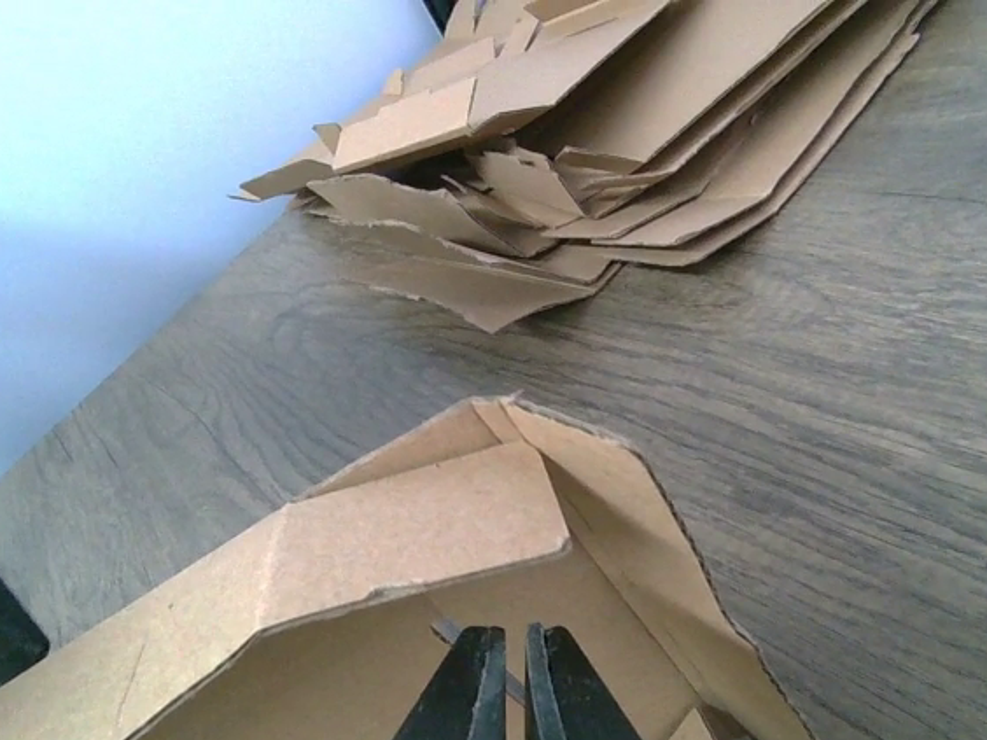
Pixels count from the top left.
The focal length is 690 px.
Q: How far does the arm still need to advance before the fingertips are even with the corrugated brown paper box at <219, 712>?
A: 0.010 metres
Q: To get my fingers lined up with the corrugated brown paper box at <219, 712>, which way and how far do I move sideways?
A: 0.049 metres left
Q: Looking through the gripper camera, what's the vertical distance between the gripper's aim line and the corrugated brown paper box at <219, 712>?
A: 0.022 metres down
